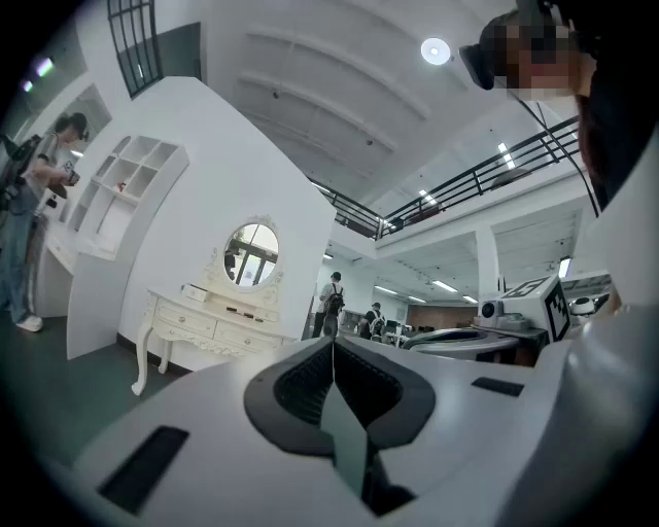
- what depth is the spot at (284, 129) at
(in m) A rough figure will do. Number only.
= 2.95
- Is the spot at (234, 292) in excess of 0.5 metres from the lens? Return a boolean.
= true
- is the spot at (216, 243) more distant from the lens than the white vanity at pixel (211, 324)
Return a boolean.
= true
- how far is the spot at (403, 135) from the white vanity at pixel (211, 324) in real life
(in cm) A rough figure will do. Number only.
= 414
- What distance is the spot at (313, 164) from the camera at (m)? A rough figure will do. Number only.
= 3.64
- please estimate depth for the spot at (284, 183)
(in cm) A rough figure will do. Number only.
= 117
